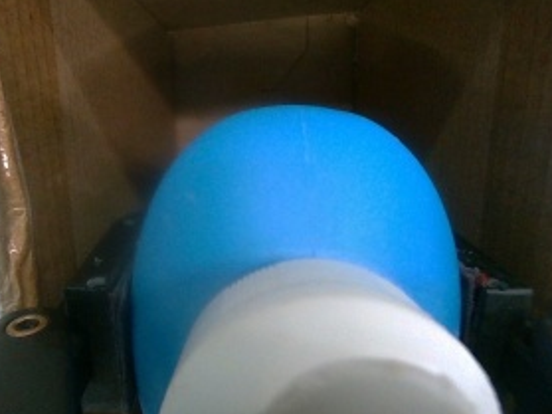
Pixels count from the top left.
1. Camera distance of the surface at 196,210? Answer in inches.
2.8 in
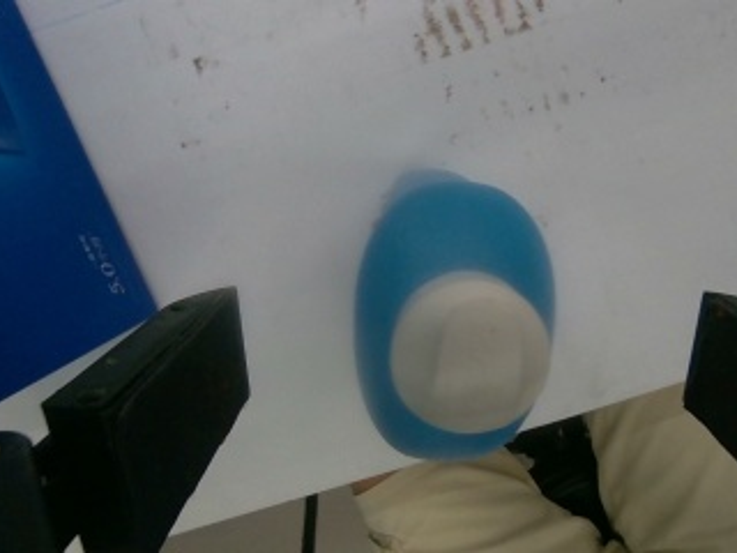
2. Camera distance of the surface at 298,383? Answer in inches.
11.9 in
